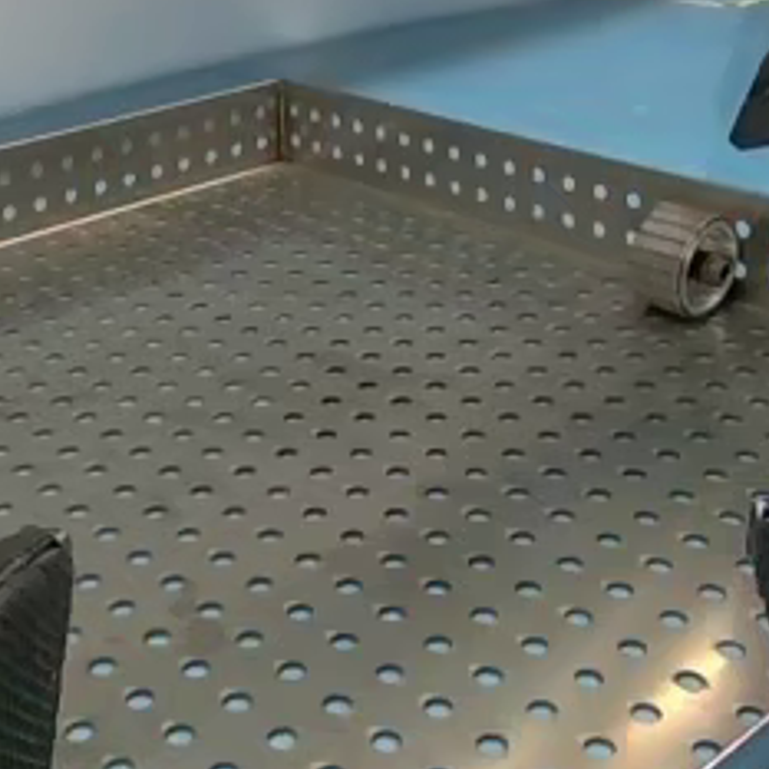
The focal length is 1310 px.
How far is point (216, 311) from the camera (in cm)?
43.8
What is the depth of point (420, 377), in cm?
38.7
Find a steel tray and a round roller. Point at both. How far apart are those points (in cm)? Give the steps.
Steel tray: pixel (427, 764), depth: about 24.4 cm
Round roller: pixel (684, 252), depth: about 40.0 cm
Offset across the image: about 14.7 cm
Depth offset = 40.0 - 24.4 = 15.6 cm
Distance = sqrt(offset across the image^2 + depth offset^2) = sqrt(14.7^2 + 15.6^2) = 21.4 cm
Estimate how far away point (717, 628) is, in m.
0.275
